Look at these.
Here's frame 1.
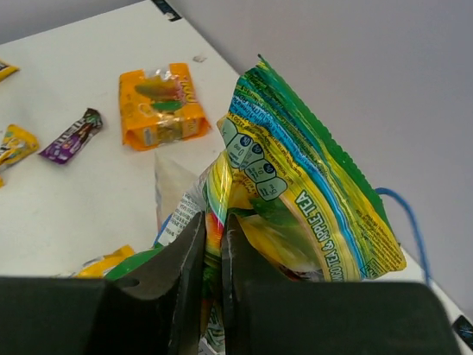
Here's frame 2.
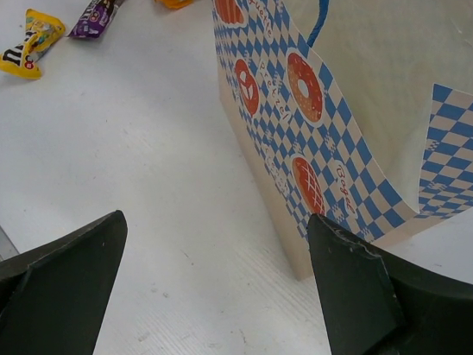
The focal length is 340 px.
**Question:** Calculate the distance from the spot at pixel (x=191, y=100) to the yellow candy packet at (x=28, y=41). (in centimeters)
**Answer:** 27.3 cm

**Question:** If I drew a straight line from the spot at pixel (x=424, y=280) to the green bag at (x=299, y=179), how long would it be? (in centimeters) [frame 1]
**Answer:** 56.1 cm

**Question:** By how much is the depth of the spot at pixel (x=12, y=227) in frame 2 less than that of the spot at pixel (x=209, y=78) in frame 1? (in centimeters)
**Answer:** 32.0 cm

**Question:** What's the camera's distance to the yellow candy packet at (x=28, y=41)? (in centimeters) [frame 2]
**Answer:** 51.4 cm

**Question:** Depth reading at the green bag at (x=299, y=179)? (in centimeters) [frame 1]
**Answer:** 13.2 cm

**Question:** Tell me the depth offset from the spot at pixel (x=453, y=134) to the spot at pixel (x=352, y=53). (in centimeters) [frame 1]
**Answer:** 7.2 cm

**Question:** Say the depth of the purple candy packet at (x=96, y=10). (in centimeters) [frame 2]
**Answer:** 55.0 cm

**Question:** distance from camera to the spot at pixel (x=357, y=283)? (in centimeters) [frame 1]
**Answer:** 3.5 cm

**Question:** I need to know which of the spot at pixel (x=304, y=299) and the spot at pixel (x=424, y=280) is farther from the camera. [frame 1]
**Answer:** the spot at pixel (x=424, y=280)

